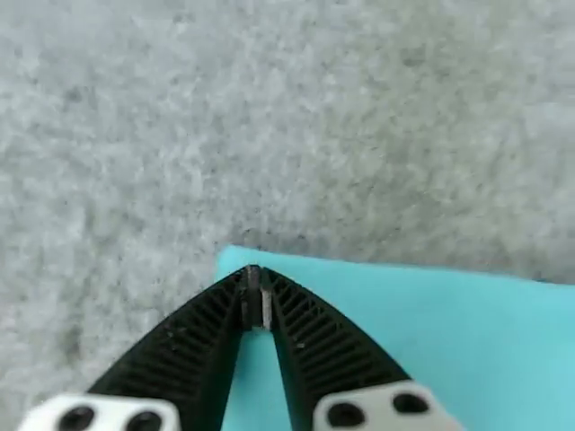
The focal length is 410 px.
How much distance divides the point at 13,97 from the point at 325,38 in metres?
0.101

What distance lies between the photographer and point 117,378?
8.2 cm

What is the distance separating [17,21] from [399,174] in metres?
0.132

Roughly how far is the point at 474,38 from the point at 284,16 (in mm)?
70

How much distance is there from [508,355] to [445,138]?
75mm

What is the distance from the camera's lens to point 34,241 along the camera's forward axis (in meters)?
0.124

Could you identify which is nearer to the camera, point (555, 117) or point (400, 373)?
point (400, 373)

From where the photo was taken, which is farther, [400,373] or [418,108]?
[418,108]

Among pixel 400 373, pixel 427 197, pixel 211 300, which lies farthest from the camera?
pixel 427 197

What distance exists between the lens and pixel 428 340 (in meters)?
0.132

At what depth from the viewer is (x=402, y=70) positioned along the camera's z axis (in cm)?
14.4

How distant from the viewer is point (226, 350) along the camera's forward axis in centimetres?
10.1

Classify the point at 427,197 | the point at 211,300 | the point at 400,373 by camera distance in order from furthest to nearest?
the point at 427,197 > the point at 211,300 > the point at 400,373

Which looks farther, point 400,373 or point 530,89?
point 530,89

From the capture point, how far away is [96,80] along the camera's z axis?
0.422 feet

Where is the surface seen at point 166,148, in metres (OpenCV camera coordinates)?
(-0.035, -0.020, 0.131)

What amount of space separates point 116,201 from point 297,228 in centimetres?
5.9

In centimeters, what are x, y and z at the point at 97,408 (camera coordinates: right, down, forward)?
(-3.2, 3.5, 7.3)

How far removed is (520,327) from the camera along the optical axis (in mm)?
135

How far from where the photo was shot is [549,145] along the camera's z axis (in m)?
0.152

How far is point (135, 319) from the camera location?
12.8cm

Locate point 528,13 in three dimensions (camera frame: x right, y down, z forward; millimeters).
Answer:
(95, -74, 153)

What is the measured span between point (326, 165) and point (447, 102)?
0.050m
